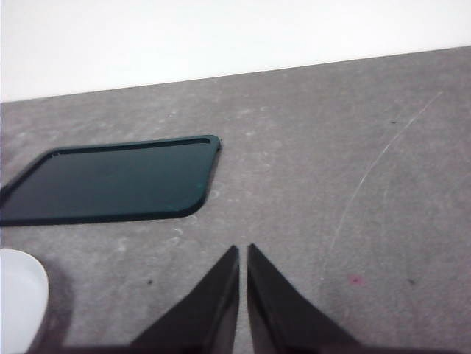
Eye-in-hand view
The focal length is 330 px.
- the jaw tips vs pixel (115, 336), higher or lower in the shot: higher
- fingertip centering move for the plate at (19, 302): left by 7.0 inches, down by 4.7 inches
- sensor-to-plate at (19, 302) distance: 10.5 inches
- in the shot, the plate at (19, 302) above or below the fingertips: below
